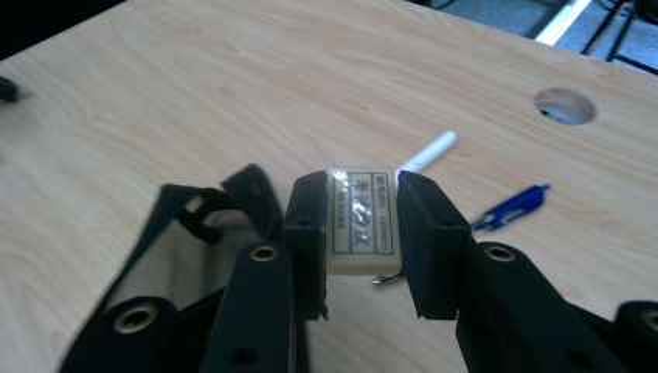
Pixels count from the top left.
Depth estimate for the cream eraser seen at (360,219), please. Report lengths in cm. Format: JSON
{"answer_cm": 10}
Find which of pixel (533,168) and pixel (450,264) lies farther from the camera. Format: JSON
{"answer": "pixel (533,168)"}
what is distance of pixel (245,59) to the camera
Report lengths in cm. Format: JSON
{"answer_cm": 37}
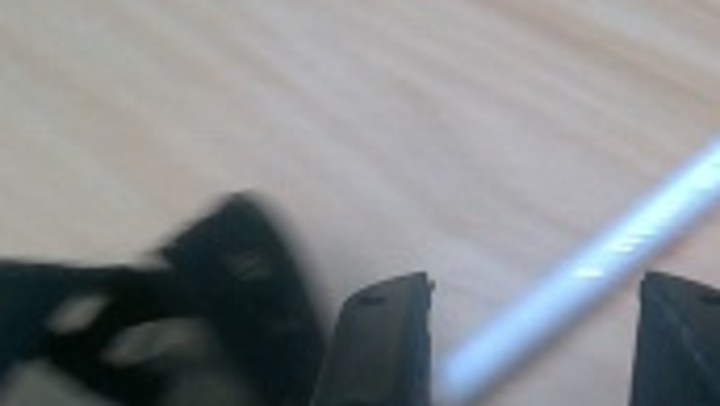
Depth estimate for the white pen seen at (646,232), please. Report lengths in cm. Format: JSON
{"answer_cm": 23}
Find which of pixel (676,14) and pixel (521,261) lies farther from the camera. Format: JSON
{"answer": "pixel (676,14)"}
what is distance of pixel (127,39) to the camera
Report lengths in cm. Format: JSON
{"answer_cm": 31}
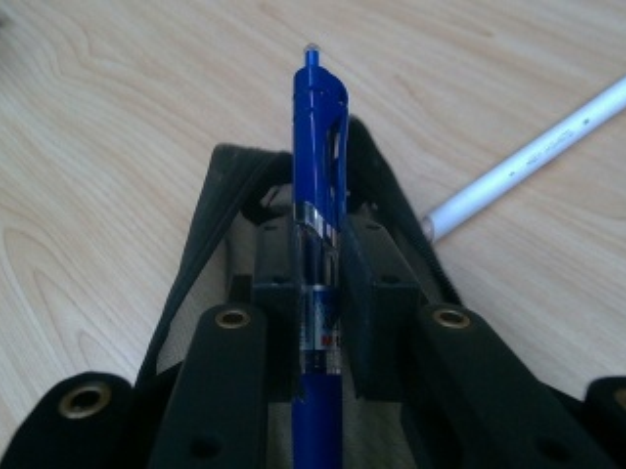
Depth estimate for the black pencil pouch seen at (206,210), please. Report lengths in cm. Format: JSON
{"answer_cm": 15}
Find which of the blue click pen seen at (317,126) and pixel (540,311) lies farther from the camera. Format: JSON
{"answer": "pixel (540,311)"}
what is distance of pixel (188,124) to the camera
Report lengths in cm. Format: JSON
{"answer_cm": 26}
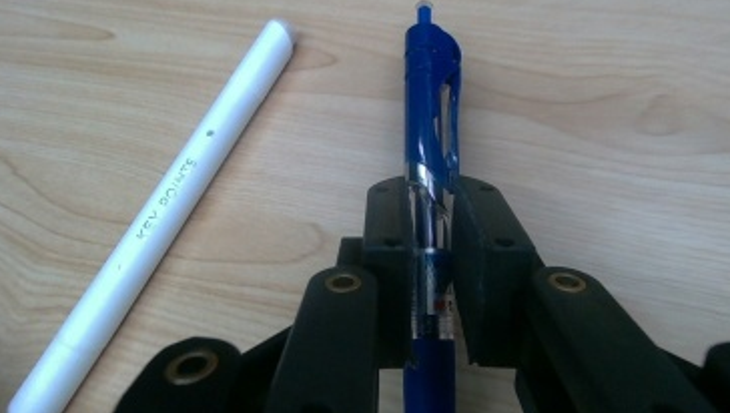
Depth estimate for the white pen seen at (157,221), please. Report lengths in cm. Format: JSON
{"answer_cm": 13}
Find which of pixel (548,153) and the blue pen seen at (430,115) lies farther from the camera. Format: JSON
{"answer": "pixel (548,153)"}
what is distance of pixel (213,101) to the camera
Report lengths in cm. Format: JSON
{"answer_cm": 16}
